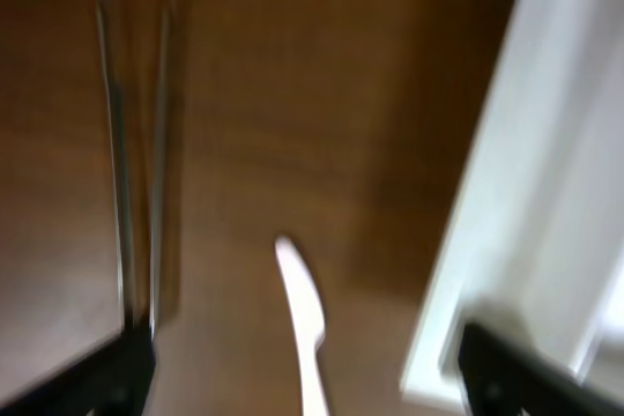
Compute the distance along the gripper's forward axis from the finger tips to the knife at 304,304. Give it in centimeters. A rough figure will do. 14
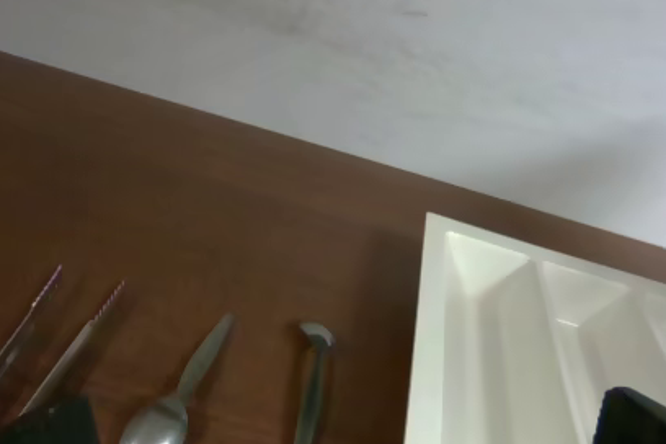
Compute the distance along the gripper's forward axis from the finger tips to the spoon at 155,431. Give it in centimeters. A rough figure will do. 12
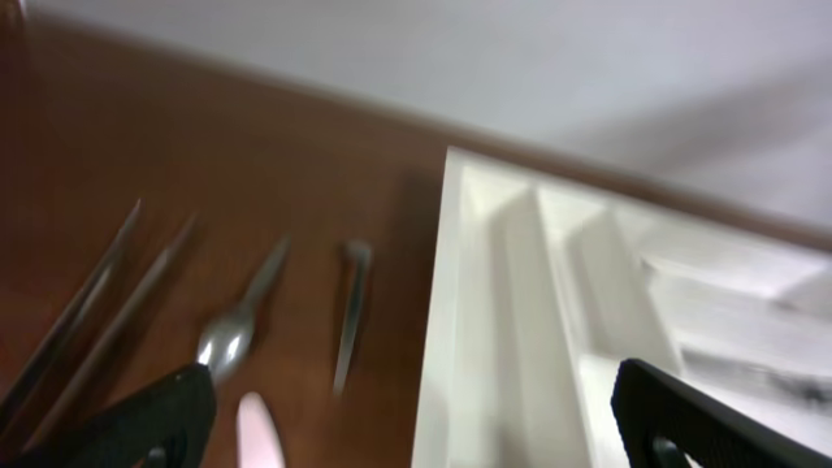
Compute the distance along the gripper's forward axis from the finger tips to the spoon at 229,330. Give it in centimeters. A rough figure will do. 13
